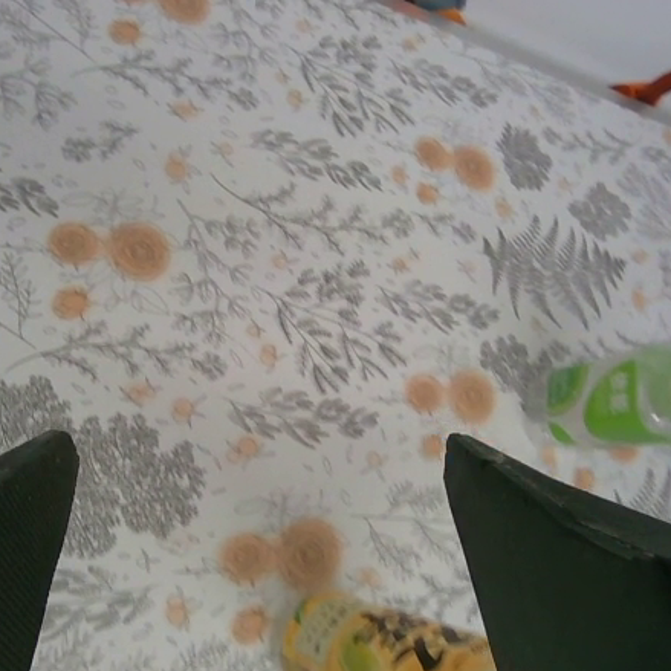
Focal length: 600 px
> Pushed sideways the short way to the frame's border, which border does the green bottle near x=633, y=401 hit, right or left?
Right
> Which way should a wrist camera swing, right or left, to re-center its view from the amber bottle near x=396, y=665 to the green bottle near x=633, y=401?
Right
